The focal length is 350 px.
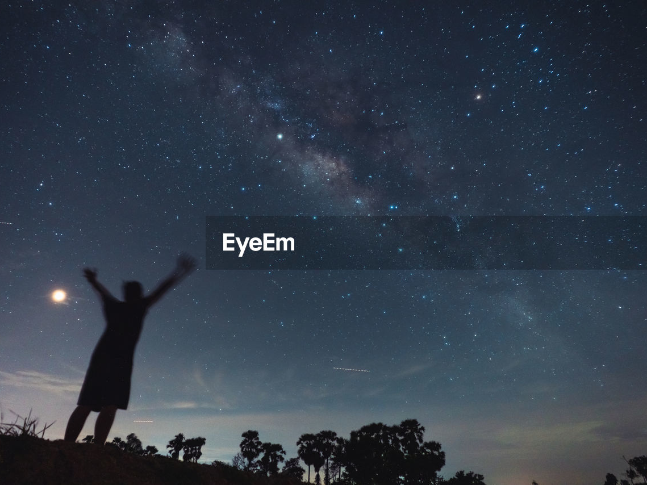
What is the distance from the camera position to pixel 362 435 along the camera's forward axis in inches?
1750

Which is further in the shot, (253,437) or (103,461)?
(253,437)

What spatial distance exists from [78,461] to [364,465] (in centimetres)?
4476

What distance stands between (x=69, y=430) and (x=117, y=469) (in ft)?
2.28

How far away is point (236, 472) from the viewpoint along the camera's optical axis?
5.43 meters

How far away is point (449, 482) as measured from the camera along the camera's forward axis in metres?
38.1

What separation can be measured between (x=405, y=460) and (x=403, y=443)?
13.6 feet

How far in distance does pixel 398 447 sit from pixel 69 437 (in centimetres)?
4744

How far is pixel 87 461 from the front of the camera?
3.69 metres

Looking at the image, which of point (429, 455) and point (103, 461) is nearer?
point (103, 461)

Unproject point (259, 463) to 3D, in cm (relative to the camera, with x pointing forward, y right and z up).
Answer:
(4597, -847, -2925)

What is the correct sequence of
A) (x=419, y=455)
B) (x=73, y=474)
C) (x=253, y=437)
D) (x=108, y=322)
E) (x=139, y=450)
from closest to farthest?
(x=73, y=474)
(x=108, y=322)
(x=139, y=450)
(x=419, y=455)
(x=253, y=437)

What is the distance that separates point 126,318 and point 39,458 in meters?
1.48

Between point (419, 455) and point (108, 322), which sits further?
point (419, 455)

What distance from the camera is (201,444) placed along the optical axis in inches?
2190

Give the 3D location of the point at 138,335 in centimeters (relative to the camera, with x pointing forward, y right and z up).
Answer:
(416, -222, -113)

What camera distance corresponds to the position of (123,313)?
4.09m

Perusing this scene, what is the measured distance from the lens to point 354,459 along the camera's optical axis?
4222 cm

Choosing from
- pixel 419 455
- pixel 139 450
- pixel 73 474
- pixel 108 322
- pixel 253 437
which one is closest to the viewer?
pixel 73 474

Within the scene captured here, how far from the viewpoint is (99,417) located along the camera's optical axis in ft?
12.7

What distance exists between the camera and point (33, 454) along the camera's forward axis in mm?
3349

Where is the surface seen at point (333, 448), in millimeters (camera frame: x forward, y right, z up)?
(49130, 1410, -28942)

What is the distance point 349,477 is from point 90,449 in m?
47.7
